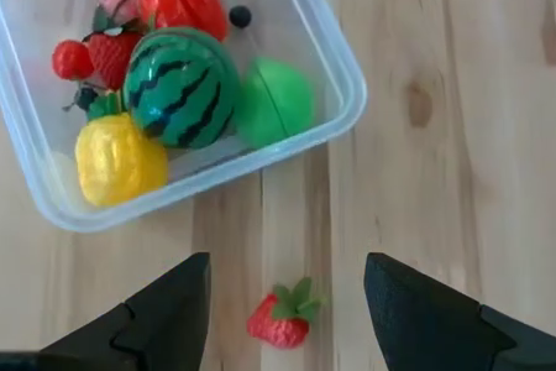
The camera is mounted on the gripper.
Q: If someone said the striped green watermelon is to the right of the red toy strawberry at <277, 324> in this photo, would they be right?
A: No
Q: Nudge the red toy strawberry at <277, 324> a little rightward in the picture: are the striped green watermelon and the red toy strawberry at <277, 324> then further apart or closer together?
A: Further apart
Q: If the photo is rotated 90 degrees clockwise, which ends up farther left: the striped green watermelon or the red toy strawberry at <277, 324>?
A: The red toy strawberry
Q: A scanner reads this picture one horizontal line at a time, beginning with the bottom line. Which of the red tomato at <178, 0> or the striped green watermelon does it reach first?
A: The striped green watermelon
Q: If the image were mirrored left to right before planning, on which side, right or left, would the red tomato at <178, 0> appear?
A: Right
Q: With image rows numbered from the top starting at zero, is the row number of the red toy strawberry at <277, 324> smaller than that of the red tomato at <178, 0>?
A: No
